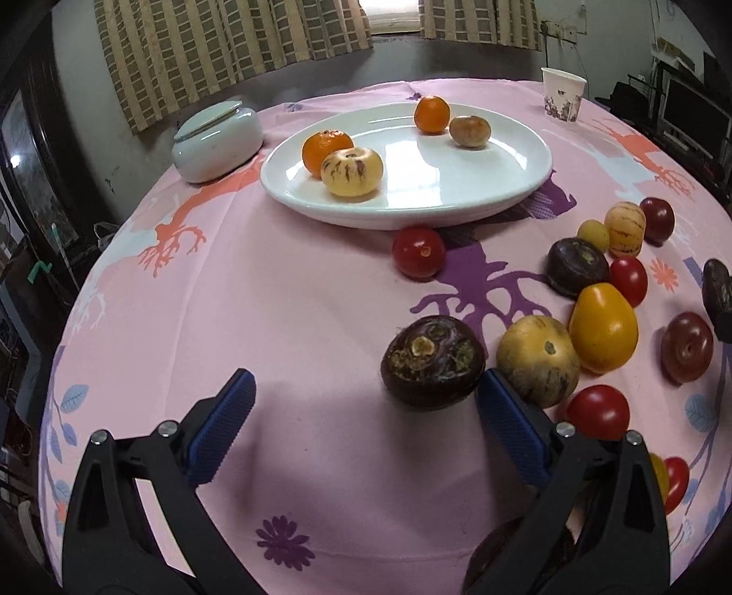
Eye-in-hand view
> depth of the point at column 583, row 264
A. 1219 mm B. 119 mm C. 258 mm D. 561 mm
B
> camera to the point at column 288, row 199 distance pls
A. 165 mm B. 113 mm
A
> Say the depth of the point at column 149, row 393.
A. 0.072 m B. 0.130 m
B
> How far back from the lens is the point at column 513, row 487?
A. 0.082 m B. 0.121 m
A
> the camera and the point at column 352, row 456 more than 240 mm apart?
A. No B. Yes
A
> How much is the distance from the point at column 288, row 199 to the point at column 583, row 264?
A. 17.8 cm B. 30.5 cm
A
